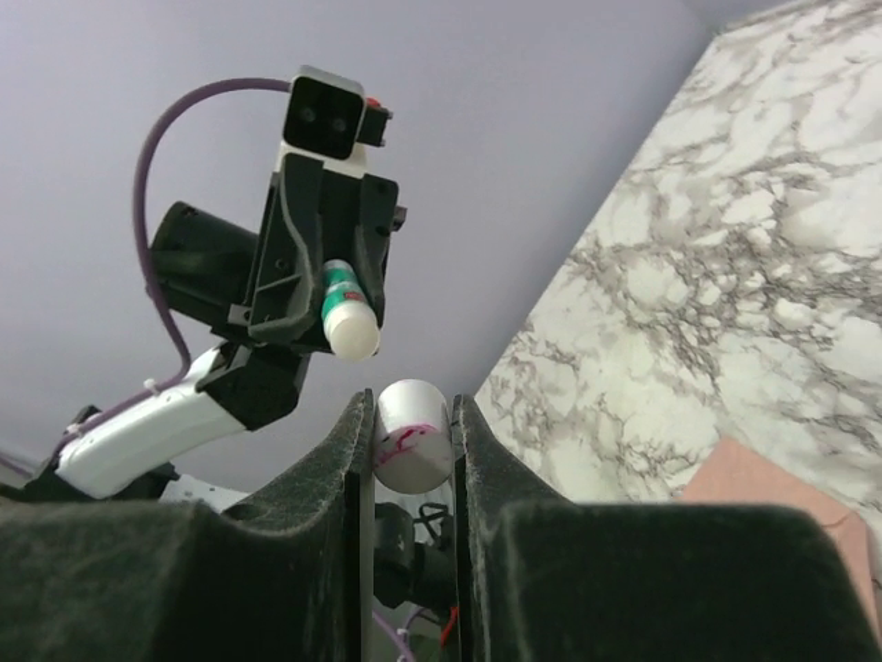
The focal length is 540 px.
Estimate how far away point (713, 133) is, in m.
0.64
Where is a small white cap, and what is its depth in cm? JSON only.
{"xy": [350, 323], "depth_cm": 18.7}
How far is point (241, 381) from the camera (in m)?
0.39
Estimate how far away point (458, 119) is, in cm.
74.7
